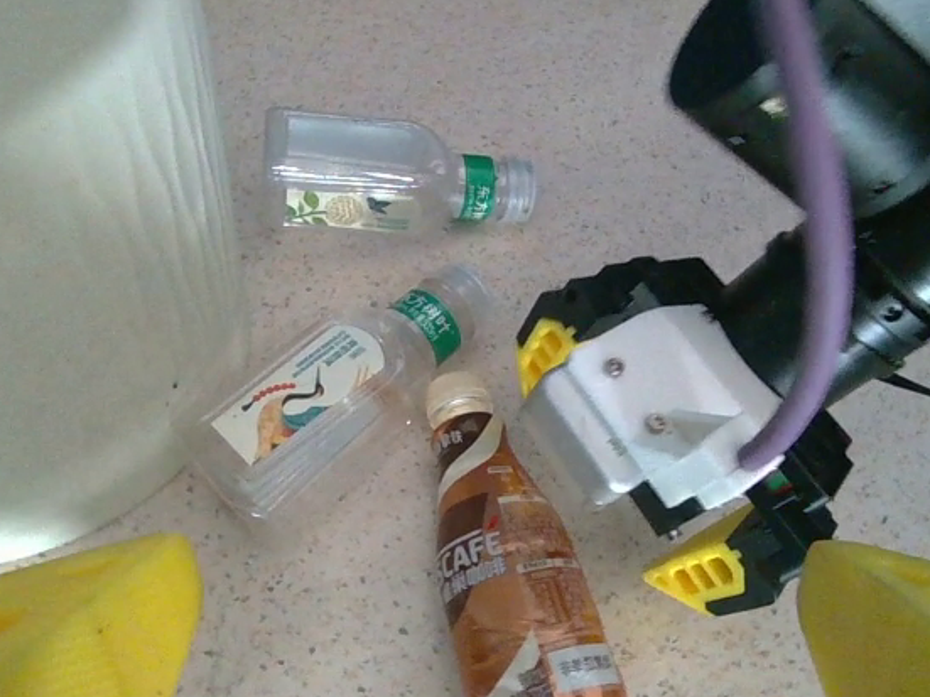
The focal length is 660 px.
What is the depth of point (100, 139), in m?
0.17
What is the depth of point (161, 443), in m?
0.28
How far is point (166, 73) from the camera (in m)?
0.18
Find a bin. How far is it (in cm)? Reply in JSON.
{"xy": [66, 233], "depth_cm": 17.2}
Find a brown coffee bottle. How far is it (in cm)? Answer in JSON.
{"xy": [513, 606], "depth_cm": 24.1}
